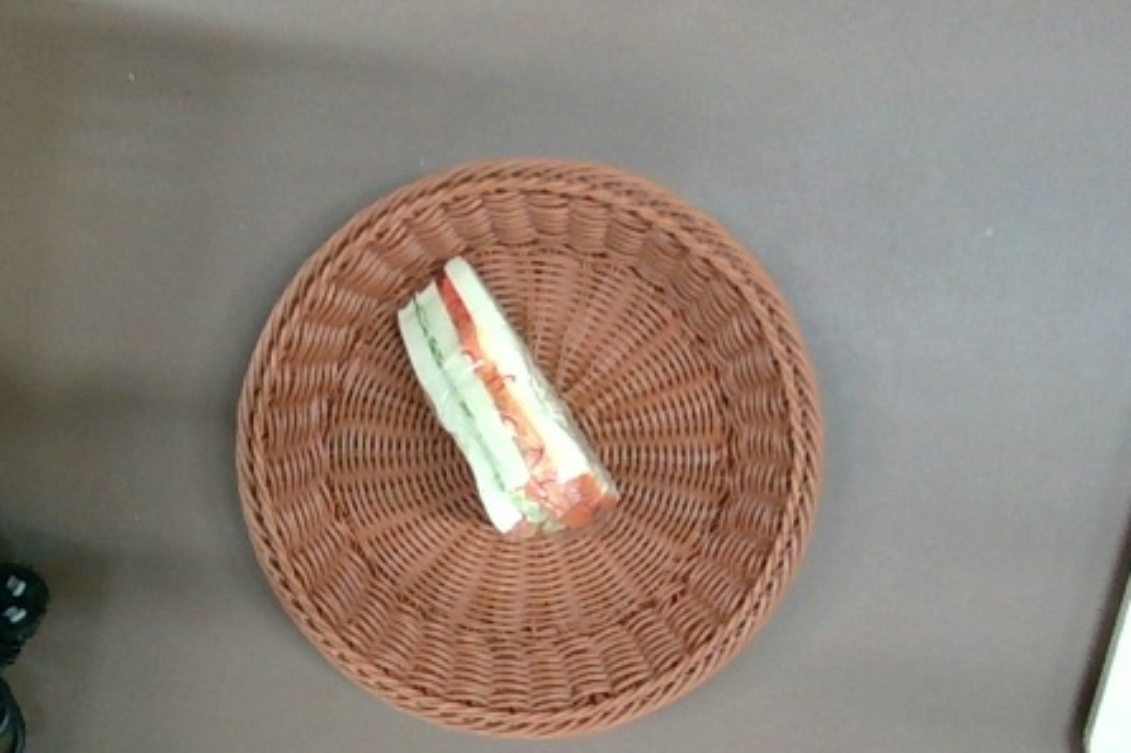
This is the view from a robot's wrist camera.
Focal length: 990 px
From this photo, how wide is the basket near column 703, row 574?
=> 291 millimetres
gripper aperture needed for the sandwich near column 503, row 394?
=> 49 millimetres
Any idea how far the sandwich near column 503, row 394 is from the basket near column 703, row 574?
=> 169 millimetres
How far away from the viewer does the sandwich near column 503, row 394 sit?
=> 443 millimetres
